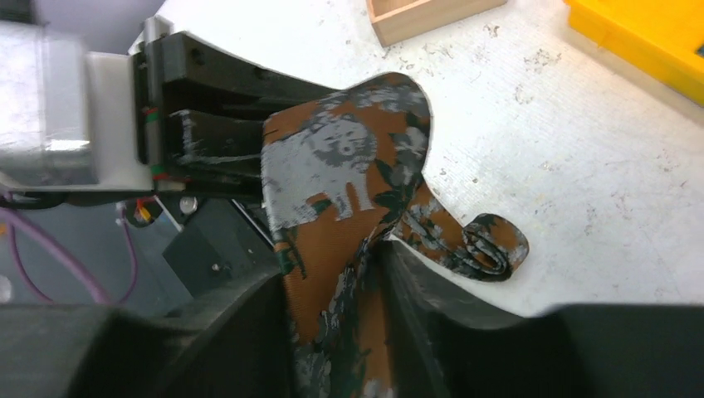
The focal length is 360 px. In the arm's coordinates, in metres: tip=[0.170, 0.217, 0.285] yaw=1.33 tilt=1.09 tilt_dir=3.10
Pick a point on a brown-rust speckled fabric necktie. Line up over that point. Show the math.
Brown-rust speckled fabric necktie: at (348, 195)
Where the gripper would land: (342, 242)
Offset right in the image ≈ 0.018 m
Offset up in the image ≈ 0.012 m
Image right, in the arm's axes = (cos(yaw), sin(yaw)) = (cos(1.33), sin(1.33)) = (0.238, 0.971)
Image up, in the arm's axes = (-sin(yaw), cos(yaw)) = (-0.971, 0.238)
Move = offset right × image right + offset up × image up = 0.018 × (0.238, 0.971) + 0.012 × (-0.971, 0.238) = (-0.007, 0.020) m
Goal = tip + move = (0.170, 0.217) + (-0.007, 0.020) = (0.163, 0.237) m
Distance to move = √((-0.007)² + 0.020²) = 0.021 m
Lined up before moving (within 0.02 m)? 0.021 ≥ 0.02, so no
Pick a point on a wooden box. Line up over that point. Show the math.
Wooden box: at (404, 18)
Where the gripper would land: (342, 242)
Offset right in the image ≈ -0.018 m (measured in the arm's xy plane; from this camera angle, the point appears right of the landing spot)
Offset up in the image ≈ 0.282 m
Image right, in the arm's axes = (cos(yaw), sin(yaw)) = (cos(1.33), sin(1.33)) = (0.238, 0.971)
Image up, in the arm's axes = (-sin(yaw), cos(yaw)) = (-0.971, 0.238)
Move = offset right × image right + offset up × image up = -0.018 × (0.238, 0.971) + 0.282 × (-0.971, 0.238) = (-0.278, 0.050) m
Goal = tip + move = (0.170, 0.217) + (-0.278, 0.050) = (-0.108, 0.267) m
Distance to move = √((-0.278)² + 0.050²) = 0.282 m
Lined up before moving (within 0.02 m)? 0.282 ≥ 0.02, so no
